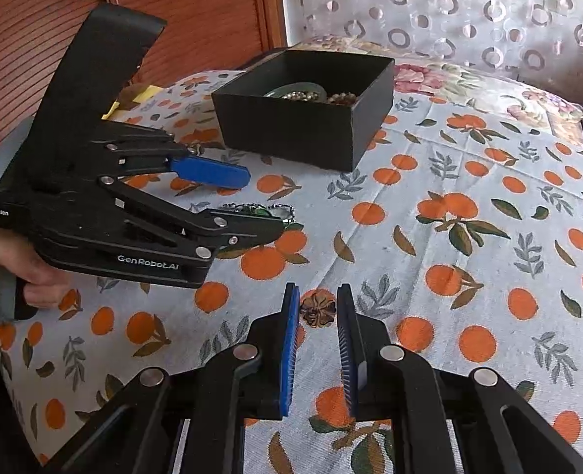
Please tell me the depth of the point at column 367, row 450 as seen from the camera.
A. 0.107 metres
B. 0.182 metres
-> A.
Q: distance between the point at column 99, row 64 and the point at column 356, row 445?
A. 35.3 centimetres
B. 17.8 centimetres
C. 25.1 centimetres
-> B.
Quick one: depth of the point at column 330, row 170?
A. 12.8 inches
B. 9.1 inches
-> B.
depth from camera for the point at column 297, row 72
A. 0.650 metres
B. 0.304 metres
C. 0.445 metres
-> B.
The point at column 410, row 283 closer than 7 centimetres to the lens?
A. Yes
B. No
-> B.
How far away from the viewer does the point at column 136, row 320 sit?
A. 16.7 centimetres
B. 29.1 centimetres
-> A.
